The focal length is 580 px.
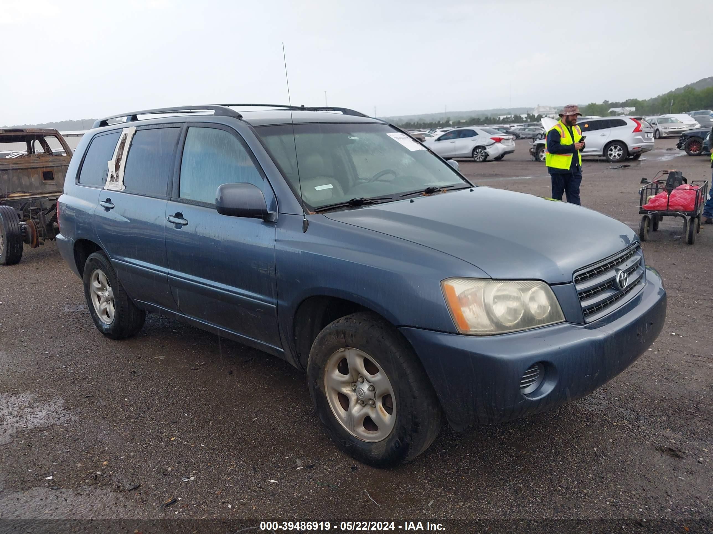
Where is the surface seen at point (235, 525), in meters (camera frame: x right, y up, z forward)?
(-0.54, -1.15, 2.58)

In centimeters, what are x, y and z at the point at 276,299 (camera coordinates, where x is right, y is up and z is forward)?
(-45, -18, 324)

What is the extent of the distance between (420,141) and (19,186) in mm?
7664

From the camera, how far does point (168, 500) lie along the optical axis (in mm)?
2777

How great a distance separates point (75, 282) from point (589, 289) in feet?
21.7

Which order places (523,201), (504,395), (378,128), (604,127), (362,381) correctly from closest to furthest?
(504,395) → (362,381) → (523,201) → (378,128) → (604,127)

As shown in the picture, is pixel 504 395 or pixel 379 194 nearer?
pixel 504 395

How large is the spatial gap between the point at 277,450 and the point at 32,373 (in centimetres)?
241

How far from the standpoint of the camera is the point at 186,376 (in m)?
4.25

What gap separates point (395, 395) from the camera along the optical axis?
273cm

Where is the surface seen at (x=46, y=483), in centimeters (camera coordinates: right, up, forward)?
(-159, -111, 296)

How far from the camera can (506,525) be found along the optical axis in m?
2.51

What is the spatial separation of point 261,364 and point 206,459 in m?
1.29

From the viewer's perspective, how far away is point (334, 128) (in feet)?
12.8

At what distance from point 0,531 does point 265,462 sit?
122 centimetres

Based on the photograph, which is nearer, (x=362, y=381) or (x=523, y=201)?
(x=362, y=381)

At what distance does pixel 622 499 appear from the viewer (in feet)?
8.68

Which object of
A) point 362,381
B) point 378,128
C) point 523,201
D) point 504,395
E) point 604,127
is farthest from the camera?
point 604,127

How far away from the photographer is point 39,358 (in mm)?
4762

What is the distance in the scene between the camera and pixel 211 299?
3.71 m

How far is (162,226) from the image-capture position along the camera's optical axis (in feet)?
13.0

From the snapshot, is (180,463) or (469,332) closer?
(469,332)

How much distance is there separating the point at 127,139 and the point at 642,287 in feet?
12.6
